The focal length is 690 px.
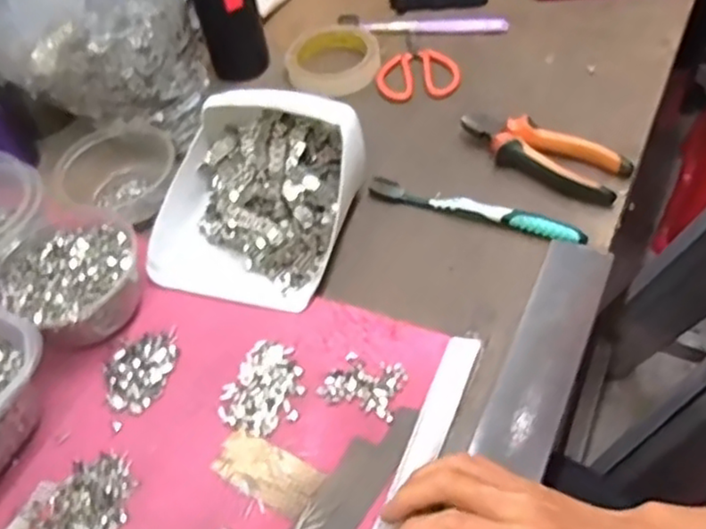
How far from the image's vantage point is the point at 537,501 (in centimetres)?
39.3

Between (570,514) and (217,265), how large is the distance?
0.331 m

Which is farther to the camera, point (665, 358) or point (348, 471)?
point (665, 358)

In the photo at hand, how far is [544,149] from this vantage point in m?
0.621

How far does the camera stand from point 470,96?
701 millimetres

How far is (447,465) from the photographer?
413 mm

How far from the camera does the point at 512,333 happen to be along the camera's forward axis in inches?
20.28

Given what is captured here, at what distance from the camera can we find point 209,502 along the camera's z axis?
17.62 inches

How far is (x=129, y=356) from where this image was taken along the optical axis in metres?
0.524

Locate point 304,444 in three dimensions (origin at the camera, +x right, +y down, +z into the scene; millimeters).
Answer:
(-33, 123, 468)

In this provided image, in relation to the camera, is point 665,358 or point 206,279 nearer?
point 206,279

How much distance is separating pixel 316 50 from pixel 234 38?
0.088 m

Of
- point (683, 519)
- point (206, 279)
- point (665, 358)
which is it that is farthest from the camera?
point (665, 358)

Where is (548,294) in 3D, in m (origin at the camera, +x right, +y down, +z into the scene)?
(0.149, 0.023, 0.531)

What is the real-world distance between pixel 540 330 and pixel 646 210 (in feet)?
3.467

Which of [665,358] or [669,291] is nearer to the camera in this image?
[669,291]

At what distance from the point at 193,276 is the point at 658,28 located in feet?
1.746

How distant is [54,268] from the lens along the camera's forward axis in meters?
0.547

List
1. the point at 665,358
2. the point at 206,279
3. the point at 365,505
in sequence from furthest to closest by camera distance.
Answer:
the point at 665,358 → the point at 206,279 → the point at 365,505

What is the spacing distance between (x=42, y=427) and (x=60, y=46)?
0.342 meters

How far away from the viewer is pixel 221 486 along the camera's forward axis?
0.455 metres

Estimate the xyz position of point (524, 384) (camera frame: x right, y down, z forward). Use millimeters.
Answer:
(121, 85, 487)

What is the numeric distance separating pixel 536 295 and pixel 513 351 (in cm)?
5.4
